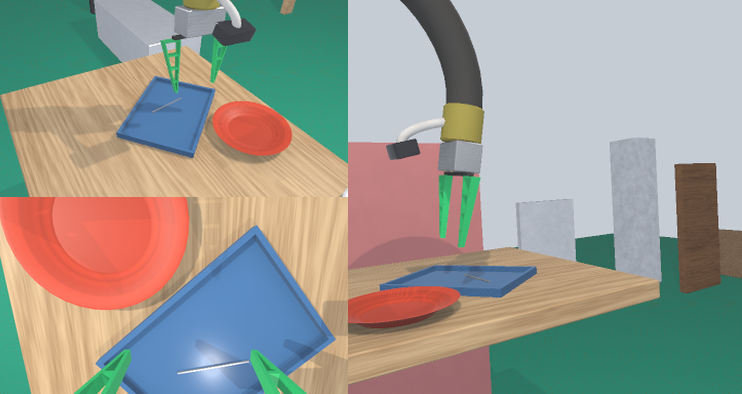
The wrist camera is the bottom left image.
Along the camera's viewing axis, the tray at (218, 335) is 21 centimeters out.
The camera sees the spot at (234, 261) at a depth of 20 centimeters.
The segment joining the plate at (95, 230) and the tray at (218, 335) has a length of 16 centimeters.
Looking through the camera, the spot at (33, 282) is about 21 centimeters away.
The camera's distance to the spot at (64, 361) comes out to 23 centimeters.
